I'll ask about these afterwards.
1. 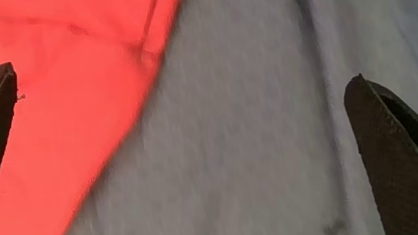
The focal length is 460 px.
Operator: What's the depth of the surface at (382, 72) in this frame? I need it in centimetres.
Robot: about 16.9 cm
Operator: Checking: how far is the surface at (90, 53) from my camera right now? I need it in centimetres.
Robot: about 17.7 cm
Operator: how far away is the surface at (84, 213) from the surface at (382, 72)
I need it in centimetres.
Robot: about 14.0 cm
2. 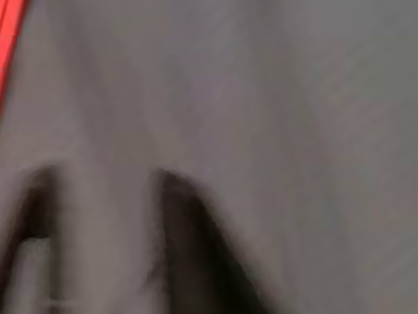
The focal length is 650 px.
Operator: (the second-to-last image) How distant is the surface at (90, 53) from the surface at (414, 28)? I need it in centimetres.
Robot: about 11.7 cm
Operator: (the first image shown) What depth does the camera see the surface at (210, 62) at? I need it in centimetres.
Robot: about 18.0 cm
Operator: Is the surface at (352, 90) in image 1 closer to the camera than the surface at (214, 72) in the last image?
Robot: yes
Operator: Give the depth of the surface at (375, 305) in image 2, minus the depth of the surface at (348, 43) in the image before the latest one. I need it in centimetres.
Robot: 13.5 cm
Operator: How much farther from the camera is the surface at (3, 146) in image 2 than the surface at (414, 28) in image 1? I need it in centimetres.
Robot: 14.8 cm
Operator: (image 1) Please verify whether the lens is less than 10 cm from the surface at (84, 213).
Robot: no
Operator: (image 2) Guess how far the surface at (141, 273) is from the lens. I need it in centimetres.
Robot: about 30.6 cm
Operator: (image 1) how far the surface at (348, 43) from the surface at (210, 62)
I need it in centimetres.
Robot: about 5.0 cm
